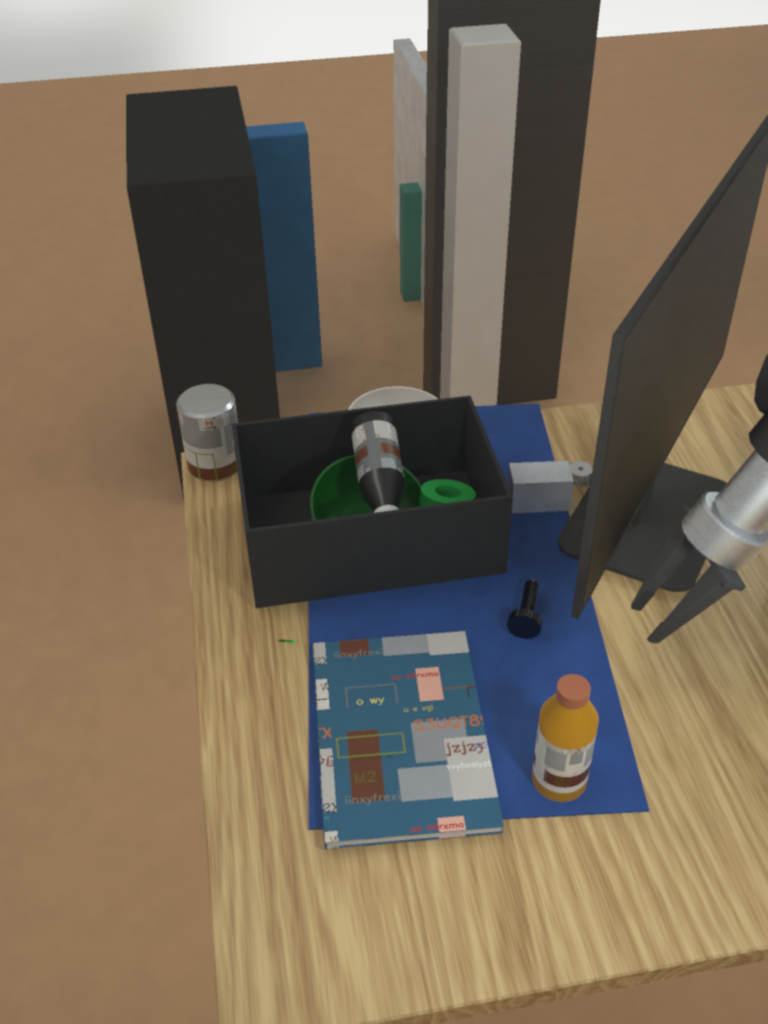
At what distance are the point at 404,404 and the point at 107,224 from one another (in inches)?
117.59

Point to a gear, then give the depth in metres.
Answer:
(581,473), 1.397 metres

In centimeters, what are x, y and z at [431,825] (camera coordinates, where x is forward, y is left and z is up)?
(101.8, -4.5, -29.6)

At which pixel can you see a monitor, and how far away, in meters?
[664, 391], 1.146 meters

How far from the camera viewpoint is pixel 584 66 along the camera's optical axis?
2486 mm

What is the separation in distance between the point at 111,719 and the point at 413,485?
1.230m

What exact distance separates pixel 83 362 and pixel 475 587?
233.7cm

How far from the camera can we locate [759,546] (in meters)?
0.831

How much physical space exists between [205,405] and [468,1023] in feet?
3.735

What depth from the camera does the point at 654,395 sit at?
1101 millimetres

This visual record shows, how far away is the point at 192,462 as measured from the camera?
1409mm

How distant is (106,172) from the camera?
4318 millimetres

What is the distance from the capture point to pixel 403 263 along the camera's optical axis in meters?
3.439

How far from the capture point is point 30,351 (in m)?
3.345

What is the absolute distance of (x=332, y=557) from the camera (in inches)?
47.89

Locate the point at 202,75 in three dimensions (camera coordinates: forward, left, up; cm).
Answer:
(511.4, 86.2, 207.3)

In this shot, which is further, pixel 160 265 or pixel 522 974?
pixel 160 265

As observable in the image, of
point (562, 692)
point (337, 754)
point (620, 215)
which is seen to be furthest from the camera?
point (620, 215)
